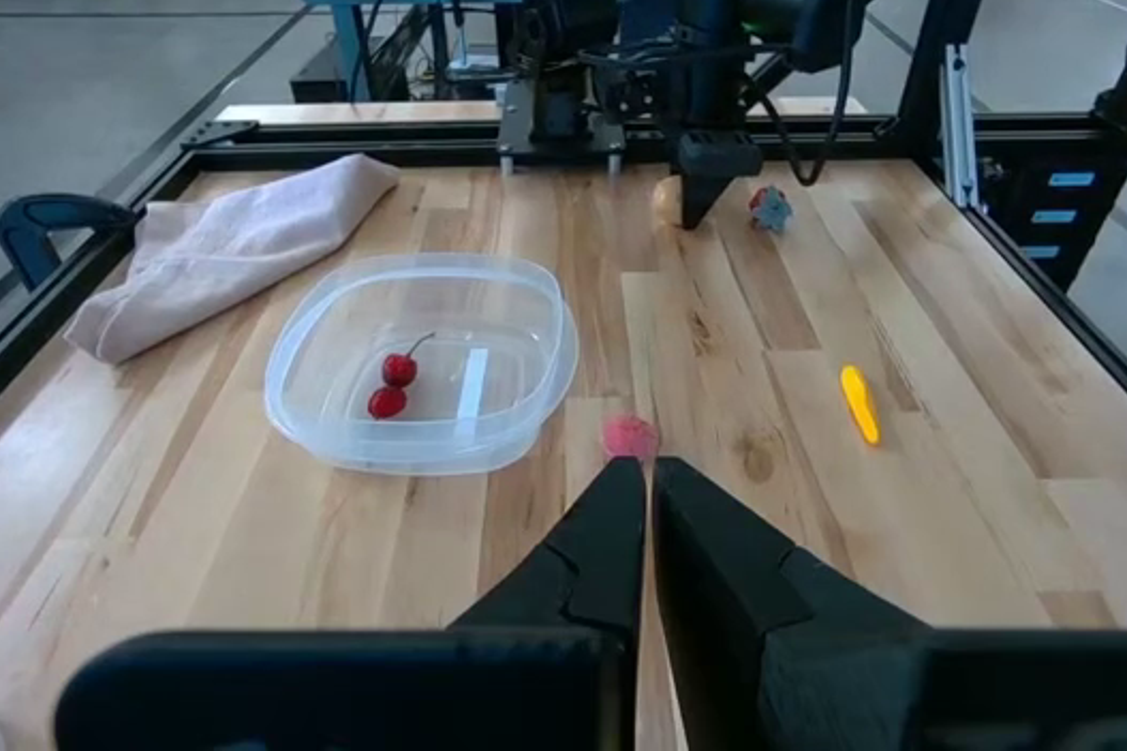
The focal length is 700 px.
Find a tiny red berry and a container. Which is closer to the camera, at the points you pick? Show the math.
Tiny red berry: at (388, 399), depth ~ 42.4 cm
Container: at (477, 300), depth ~ 51.9 cm
Comparison: 42.4 < 51.9
Closer to the camera: tiny red berry
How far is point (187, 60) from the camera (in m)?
3.717
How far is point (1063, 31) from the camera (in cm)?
345.7
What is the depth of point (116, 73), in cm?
358.2
